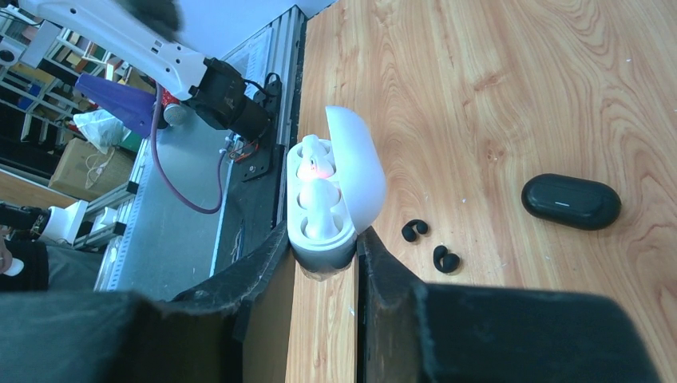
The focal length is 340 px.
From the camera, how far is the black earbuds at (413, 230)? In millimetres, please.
Around 356mm.
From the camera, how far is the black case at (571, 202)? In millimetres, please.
Around 263mm.
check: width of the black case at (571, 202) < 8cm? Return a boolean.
True
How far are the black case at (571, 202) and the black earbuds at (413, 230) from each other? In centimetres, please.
Approximately 14.1cm.
